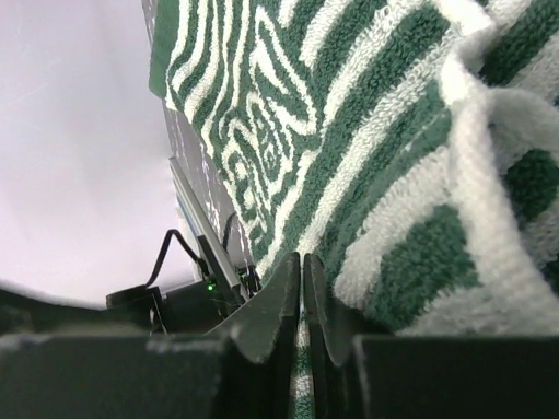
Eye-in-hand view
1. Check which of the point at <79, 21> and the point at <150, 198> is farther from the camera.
point at <150, 198>
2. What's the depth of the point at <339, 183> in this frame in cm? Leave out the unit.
12.2
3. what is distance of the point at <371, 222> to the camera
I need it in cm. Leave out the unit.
9.8
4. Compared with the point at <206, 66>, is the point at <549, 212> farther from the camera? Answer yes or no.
No.
